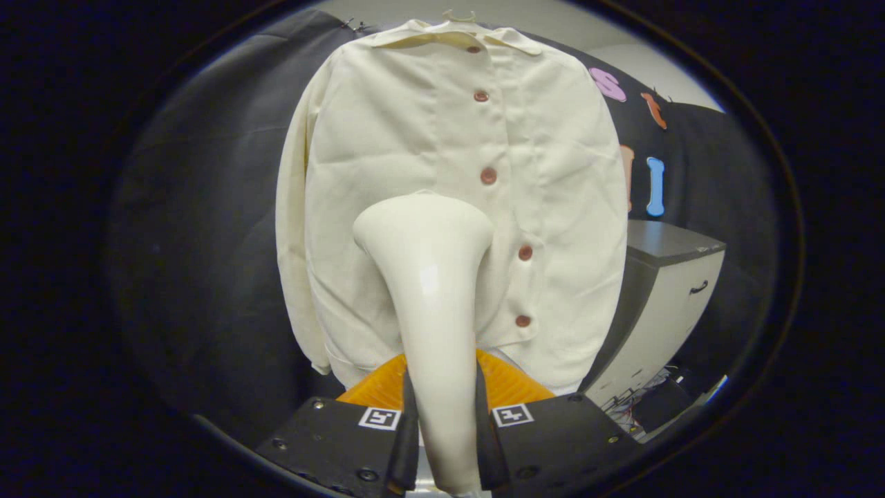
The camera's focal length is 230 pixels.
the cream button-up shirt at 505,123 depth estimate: 179 mm.
